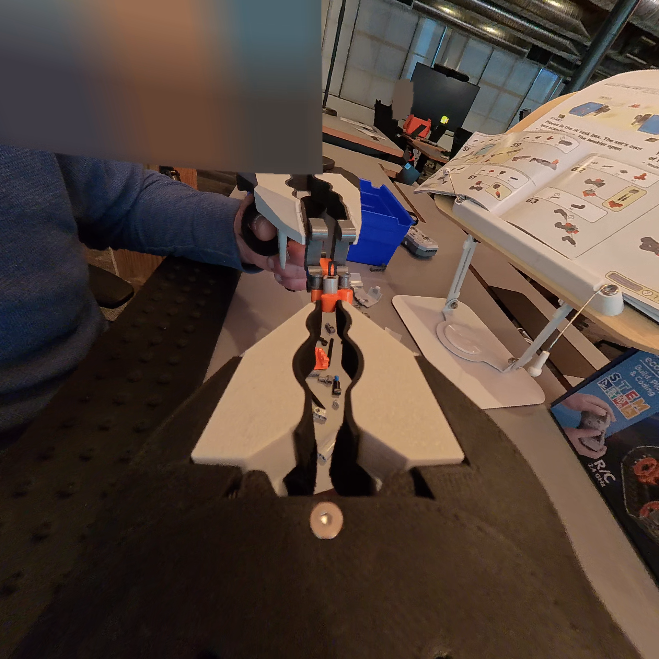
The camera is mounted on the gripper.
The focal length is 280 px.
**Distance from the surface at (521, 187) to the surface at (20, 526), in centimetres? Roughly is fine.**
~51 cm.

**How far back from the lens is the surface at (464, 370), in centimetres? Roughly is fine.**
~38 cm.

**Tell me if the surface at (521, 187) is nearer to the camera than 20 cm.**
No.

**Is the distance from the camera to the surface at (54, 567) smaller than the distance from the camera to the surface at (376, 111)?**
Yes.

**Is it the case that the surface at (20, 526) is closer to the camera than the surface at (212, 283)?**
Yes.

**Depth estimate for the surface at (58, 578), please. Use centimetres. Roughly is fine.**
~15 cm.

